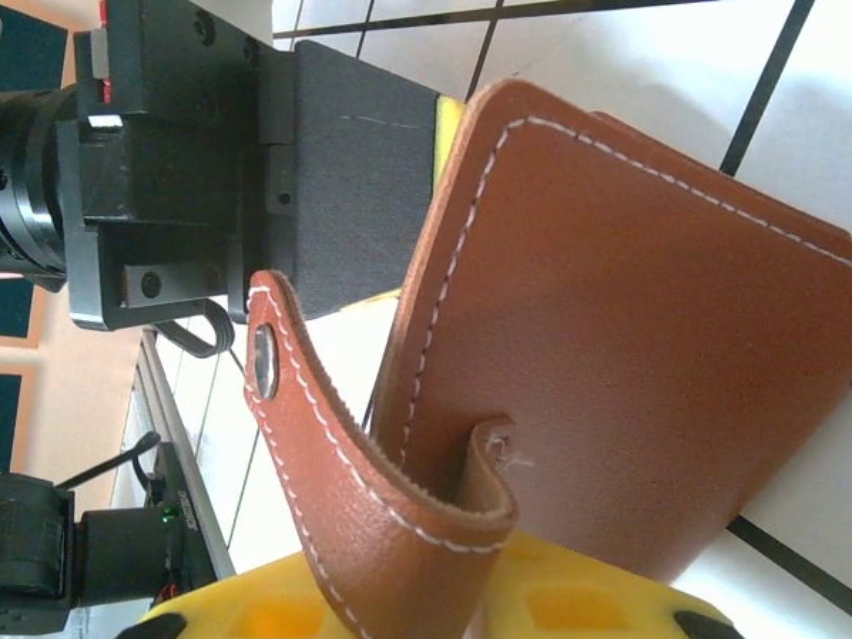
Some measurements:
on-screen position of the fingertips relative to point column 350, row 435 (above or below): Below.
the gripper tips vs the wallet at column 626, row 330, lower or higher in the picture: Lower.
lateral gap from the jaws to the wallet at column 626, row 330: 2.6 cm right.
